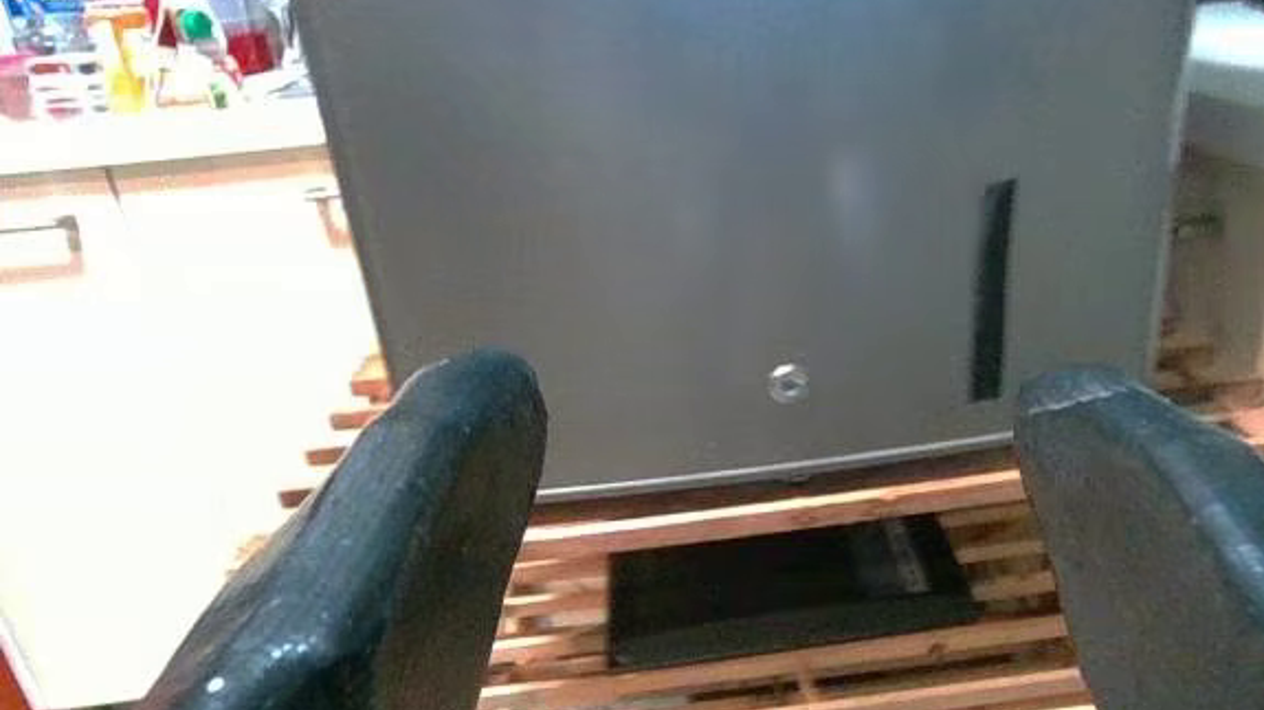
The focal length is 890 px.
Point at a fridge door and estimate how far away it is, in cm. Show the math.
Pixel: (726, 102)
Edge pixels: (328, 130), (1179, 130)
Size in pixels = 1179 - 328 = 851 px
Real size ≈ 39.4 cm
Distance = focal length × real size / size in pixels = 890 × 39.4 / 851 = 41.2 cm
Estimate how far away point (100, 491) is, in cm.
98.0
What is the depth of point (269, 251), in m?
0.90
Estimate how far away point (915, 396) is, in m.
0.46
